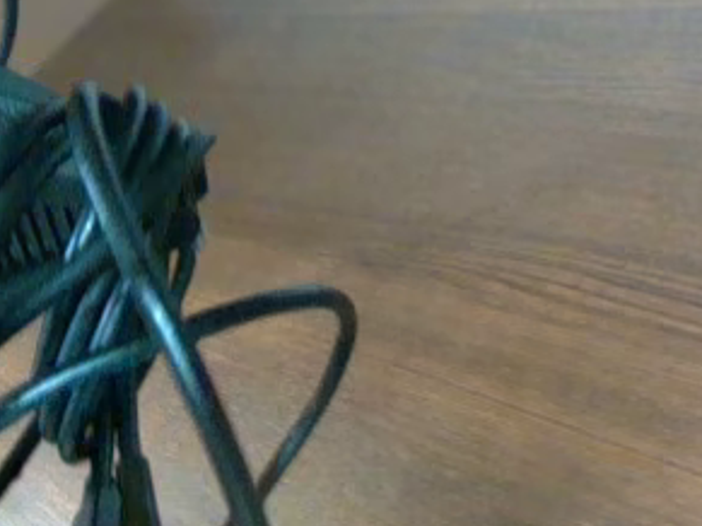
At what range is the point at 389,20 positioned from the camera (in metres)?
0.73

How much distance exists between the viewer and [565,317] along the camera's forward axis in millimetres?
441

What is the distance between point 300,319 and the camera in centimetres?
52.6

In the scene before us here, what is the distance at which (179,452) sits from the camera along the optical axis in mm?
497

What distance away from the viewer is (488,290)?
18.68 inches

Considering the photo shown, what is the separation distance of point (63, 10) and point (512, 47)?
66.3 cm

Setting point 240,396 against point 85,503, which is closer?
point 85,503

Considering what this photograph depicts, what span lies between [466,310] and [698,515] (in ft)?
0.57

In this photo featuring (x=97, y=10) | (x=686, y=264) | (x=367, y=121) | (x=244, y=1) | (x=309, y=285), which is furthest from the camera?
(x=97, y=10)

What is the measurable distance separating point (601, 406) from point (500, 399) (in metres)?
0.05

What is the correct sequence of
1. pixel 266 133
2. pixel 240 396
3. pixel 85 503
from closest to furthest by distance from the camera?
pixel 85 503
pixel 240 396
pixel 266 133

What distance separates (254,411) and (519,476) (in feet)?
0.58

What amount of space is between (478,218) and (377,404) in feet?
0.47

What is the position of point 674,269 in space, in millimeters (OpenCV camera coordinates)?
(178, 3, 431)

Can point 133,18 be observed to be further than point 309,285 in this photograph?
Yes

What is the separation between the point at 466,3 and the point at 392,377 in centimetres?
38.1

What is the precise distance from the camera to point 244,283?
1.881 feet

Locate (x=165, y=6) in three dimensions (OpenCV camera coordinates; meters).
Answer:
(-0.231, -0.320, 0.971)

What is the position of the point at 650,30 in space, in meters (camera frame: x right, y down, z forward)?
(0.217, -0.169, 0.567)

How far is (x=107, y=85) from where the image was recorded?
35.19 inches

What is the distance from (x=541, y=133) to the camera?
54.3 cm

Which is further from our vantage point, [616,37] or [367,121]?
[367,121]

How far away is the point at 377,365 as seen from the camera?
1.557ft
